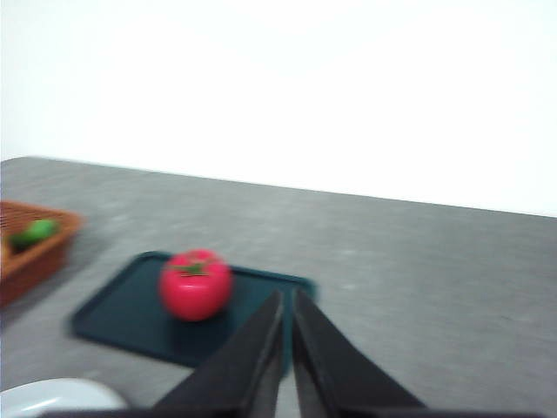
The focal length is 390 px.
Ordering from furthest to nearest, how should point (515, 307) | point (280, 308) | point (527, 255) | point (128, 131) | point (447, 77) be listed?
point (128, 131)
point (447, 77)
point (527, 255)
point (515, 307)
point (280, 308)

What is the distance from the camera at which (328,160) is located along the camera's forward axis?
73.9 cm

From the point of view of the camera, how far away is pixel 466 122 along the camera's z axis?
25.53 inches

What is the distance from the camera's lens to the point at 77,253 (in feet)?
1.909

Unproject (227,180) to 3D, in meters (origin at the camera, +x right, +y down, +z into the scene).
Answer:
(-0.119, -0.056, 0.809)

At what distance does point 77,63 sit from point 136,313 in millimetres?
567

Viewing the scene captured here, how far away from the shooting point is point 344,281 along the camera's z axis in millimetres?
527

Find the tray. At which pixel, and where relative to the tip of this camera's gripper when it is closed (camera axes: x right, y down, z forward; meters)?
(123,319), offset (-0.191, 0.101, 0.338)

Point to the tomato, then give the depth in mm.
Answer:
(195, 284), 428 mm

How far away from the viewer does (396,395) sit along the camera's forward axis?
6.9cm

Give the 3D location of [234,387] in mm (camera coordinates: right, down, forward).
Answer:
(-9, 33, 72)

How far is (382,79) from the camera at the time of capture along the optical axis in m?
0.650

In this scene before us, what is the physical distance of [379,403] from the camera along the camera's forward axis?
0.066 m

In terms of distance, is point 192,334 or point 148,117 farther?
point 148,117

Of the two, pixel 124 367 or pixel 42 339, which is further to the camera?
pixel 42 339

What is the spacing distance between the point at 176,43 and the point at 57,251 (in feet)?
1.360

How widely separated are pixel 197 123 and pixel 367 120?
1.080ft

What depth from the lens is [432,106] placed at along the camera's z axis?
2.132 feet

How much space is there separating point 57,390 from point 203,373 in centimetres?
37.7
